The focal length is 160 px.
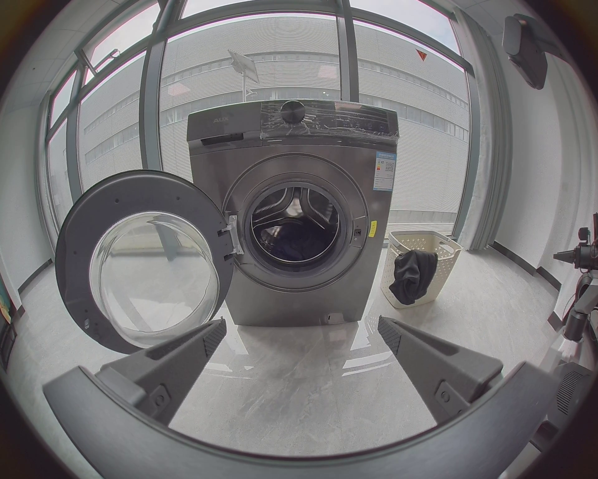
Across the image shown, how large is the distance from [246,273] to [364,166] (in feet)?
1.65

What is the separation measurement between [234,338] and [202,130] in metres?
0.78

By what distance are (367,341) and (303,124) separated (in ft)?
2.69

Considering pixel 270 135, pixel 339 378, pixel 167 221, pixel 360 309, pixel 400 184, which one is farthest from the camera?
pixel 400 184

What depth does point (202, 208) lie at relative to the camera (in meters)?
0.36

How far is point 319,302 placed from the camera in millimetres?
613

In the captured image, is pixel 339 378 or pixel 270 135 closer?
pixel 270 135

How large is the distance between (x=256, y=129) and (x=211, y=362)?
82.3 cm

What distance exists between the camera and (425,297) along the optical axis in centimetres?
71.5

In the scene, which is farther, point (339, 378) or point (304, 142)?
point (339, 378)

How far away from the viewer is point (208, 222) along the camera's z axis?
378 mm

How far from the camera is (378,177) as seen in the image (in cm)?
42.0

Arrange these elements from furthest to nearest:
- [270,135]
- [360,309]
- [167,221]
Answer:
[360,309], [270,135], [167,221]

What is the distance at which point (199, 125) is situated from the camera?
336 millimetres

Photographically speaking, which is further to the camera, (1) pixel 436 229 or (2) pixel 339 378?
(1) pixel 436 229

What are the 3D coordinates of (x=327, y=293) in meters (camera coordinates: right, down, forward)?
(0.109, 0.209, 0.595)

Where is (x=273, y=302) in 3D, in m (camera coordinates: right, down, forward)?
(-0.098, 0.251, 0.606)

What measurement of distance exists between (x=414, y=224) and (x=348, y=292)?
1.29 m

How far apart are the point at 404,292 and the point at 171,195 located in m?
0.88

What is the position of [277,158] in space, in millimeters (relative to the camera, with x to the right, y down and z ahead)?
(-53, -207, 396)

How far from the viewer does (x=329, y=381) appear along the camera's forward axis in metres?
0.46

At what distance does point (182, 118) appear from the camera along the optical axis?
896mm

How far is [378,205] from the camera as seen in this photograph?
0.46m
